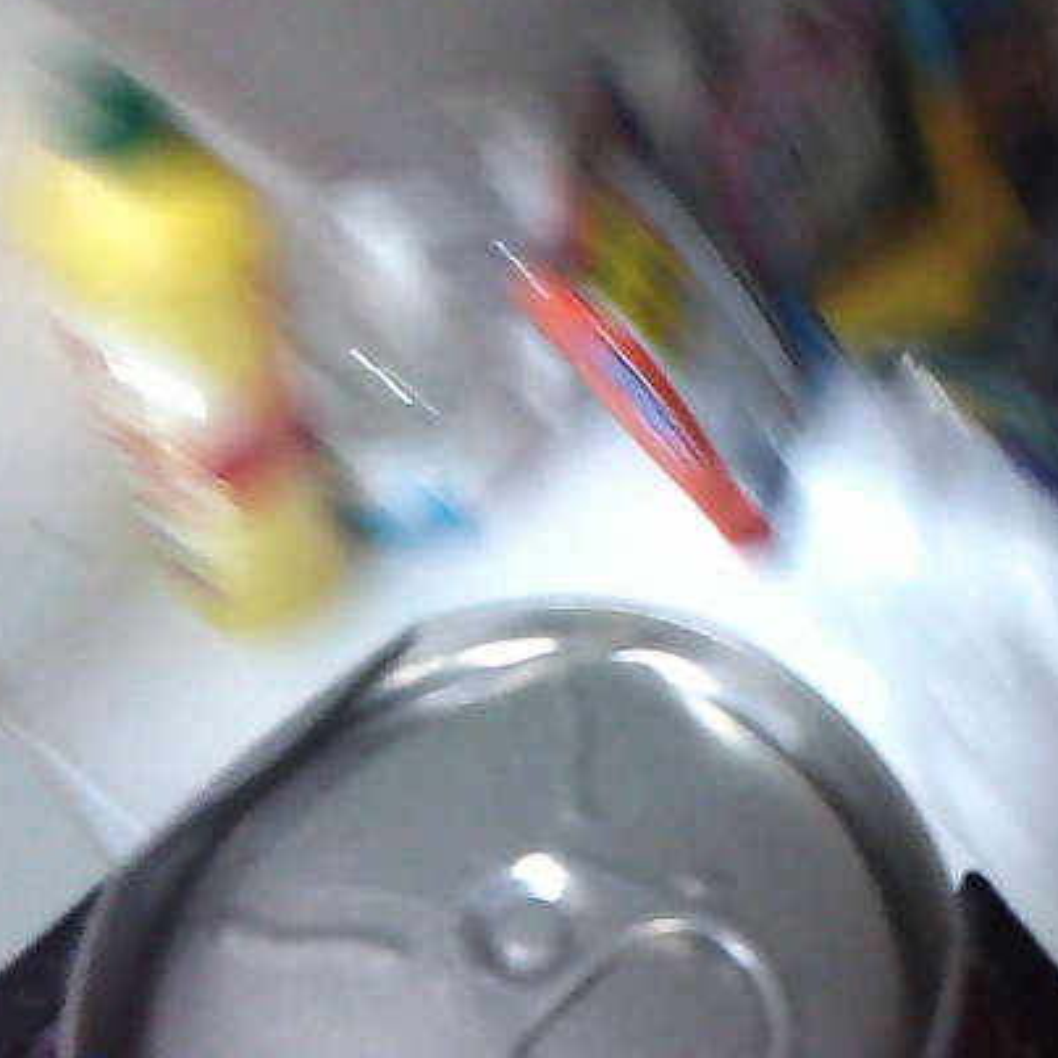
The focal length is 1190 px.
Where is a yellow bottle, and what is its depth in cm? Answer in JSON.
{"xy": [148, 232], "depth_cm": 32.6}
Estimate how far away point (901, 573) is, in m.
0.48
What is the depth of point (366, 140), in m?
0.43
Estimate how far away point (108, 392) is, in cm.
37.0
